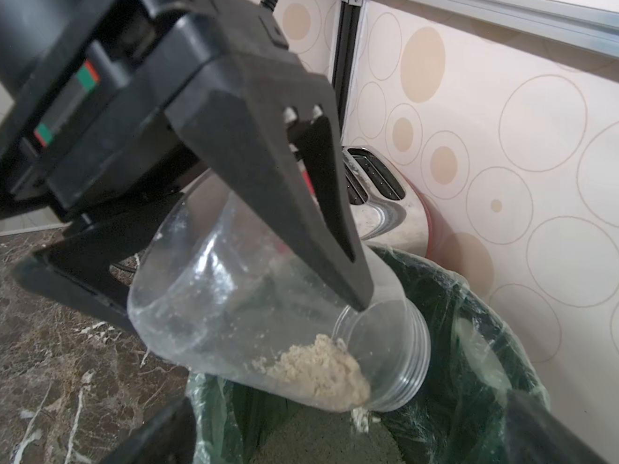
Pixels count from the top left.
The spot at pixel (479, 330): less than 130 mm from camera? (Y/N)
N
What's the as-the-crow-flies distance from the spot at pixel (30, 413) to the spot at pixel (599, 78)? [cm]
Around 68.9 cm.
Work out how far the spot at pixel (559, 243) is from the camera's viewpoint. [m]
0.348 m from the camera.
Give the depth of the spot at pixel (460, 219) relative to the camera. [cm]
It's roughly 48.0 cm from the lens.
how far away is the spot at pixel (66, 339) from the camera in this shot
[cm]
I'd say 45.2 cm.
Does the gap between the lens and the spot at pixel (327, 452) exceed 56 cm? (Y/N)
N
